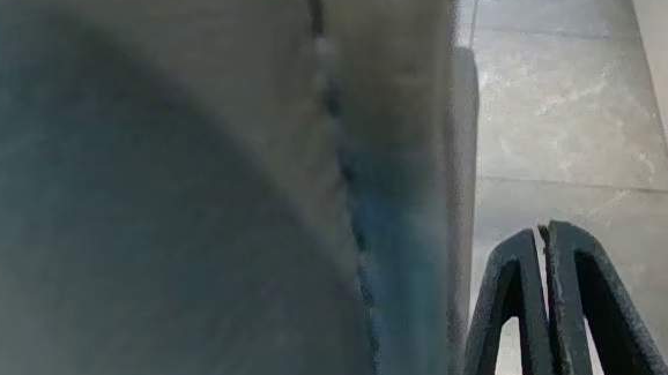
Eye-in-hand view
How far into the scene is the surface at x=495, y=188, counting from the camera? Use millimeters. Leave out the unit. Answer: 1276
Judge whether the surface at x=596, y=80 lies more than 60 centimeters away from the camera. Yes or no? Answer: yes
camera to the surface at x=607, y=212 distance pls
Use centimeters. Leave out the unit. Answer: 119.6
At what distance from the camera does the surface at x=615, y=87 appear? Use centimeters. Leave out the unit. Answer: 147.2
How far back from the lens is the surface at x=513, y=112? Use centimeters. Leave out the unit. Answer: 144.8
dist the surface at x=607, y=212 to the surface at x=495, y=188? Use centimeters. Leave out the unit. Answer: 19.8
